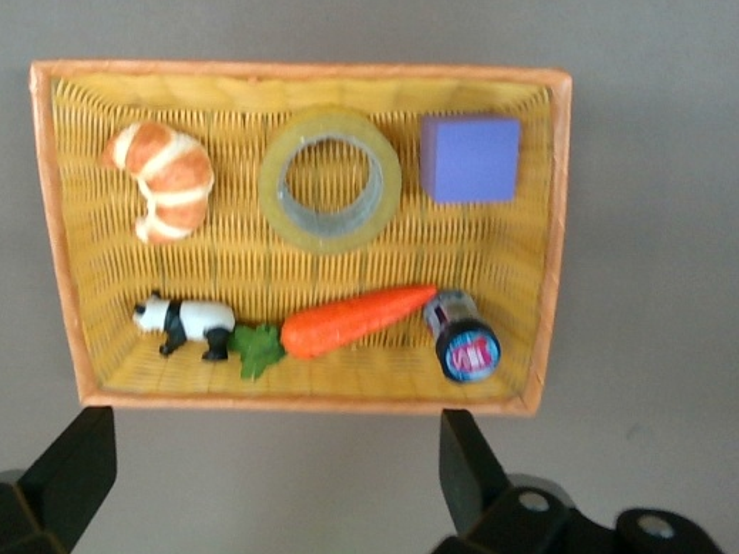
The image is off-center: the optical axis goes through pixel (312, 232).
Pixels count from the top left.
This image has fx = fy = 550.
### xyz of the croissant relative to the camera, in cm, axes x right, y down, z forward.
(-10.8, -5.1, 42.1)

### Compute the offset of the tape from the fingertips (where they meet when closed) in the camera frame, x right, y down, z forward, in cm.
(1.5, -6.2, 27.6)

